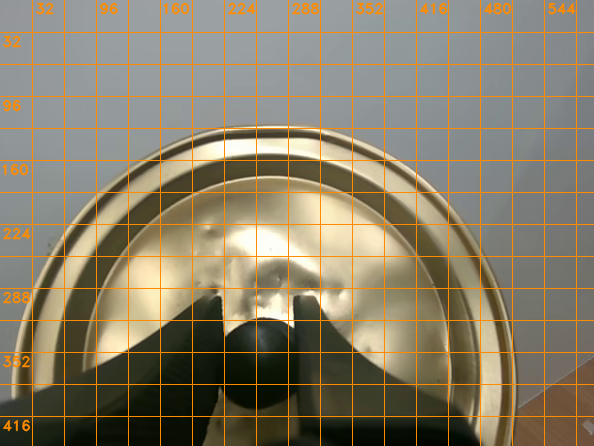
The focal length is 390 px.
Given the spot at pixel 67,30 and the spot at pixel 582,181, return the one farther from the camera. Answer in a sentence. I'd go with the spot at pixel 582,181.
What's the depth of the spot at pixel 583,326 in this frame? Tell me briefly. Looks like 20.9 inches.
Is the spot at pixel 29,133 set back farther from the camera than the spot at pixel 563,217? No.
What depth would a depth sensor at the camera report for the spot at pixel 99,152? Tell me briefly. 12.8 inches or so.
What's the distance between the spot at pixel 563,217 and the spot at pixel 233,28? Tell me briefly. Best guess: 16.3 inches.
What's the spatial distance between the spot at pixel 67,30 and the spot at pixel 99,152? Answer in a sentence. It comes to 3.8 inches.
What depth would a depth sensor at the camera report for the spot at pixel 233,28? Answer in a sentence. The depth is 12.7 inches.
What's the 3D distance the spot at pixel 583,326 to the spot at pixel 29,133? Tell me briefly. Roughly 27.1 inches.
